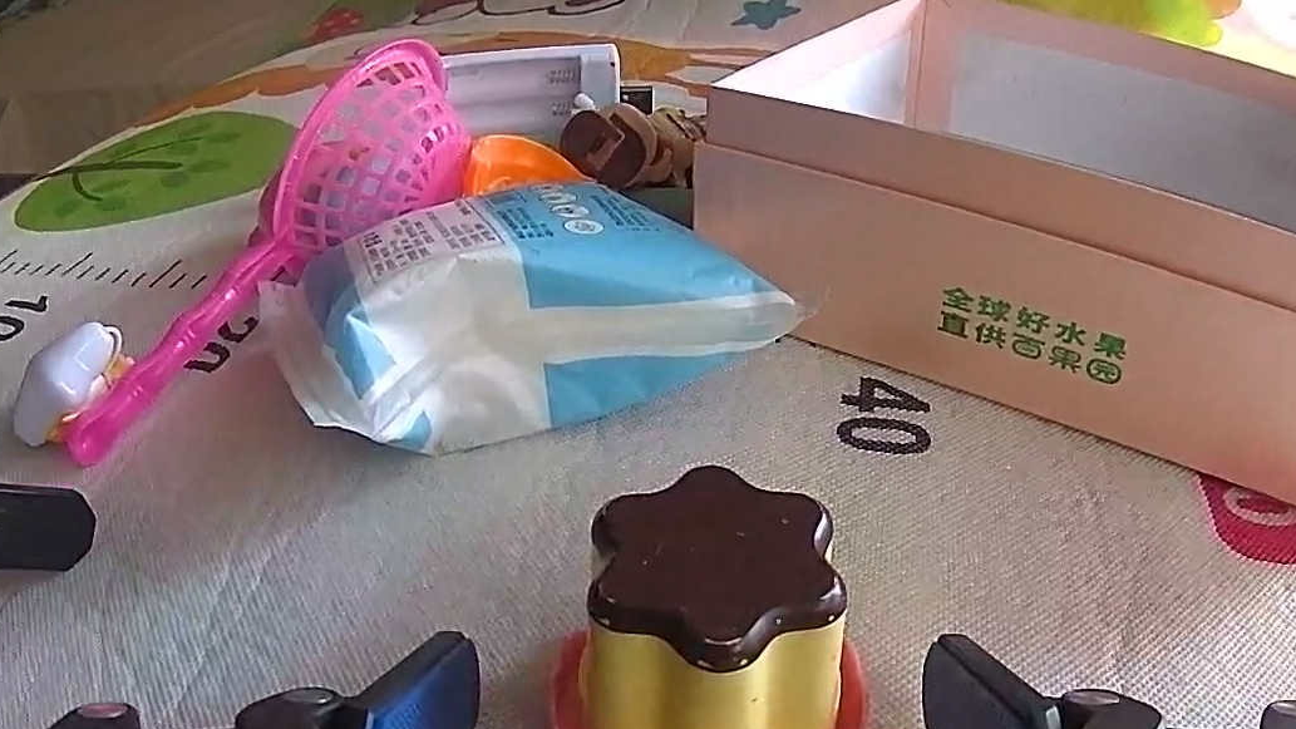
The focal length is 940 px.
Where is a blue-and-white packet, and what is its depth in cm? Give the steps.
Pixel: (536, 320)
Endpoints: (283, 369), (735, 259)
Apparent size = √((735 − 283)² + (369 − 259)²) = 465 px
Real size ≈ 10.9 cm
Distance = focal length × real size ÷ apparent size = 940 × 10.9 ÷ 465 = 22.0 cm
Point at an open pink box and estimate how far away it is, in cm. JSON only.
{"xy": [1126, 282], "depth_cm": 20.2}
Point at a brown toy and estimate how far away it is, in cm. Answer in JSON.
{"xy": [617, 144], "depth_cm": 29.2}
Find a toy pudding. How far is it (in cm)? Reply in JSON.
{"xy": [714, 659], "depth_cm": 11.2}
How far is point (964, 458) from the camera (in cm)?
22.3
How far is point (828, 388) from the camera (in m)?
0.246
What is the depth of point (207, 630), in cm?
17.4
